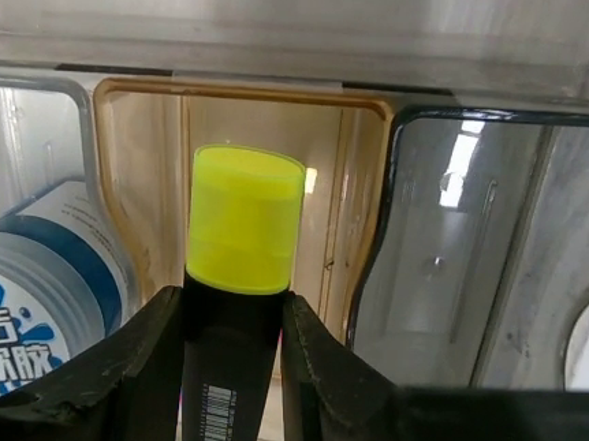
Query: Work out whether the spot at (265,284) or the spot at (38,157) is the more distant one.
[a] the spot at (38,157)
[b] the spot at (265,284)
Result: [a] the spot at (38,157)
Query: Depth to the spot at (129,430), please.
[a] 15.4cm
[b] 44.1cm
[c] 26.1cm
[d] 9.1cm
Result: [d] 9.1cm
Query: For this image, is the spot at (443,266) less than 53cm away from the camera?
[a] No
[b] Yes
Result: [b] Yes
